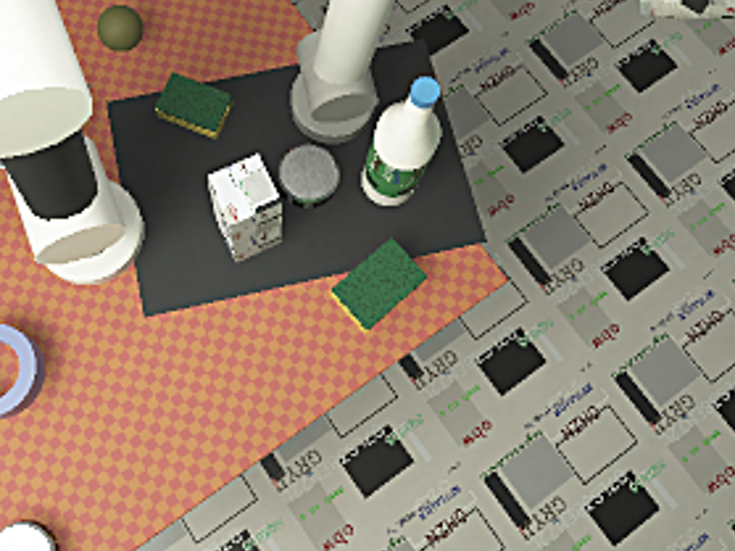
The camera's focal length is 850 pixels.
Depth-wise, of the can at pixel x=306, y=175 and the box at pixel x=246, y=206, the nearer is the box.
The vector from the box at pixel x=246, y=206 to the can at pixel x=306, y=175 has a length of 0.195 m.
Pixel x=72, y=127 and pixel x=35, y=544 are 0.569 m apart.
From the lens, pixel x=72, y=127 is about 0.680 m away.
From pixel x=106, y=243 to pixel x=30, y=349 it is 0.172 m.
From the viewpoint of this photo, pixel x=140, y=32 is 1.154 m away.
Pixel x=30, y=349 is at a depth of 1.040 m.
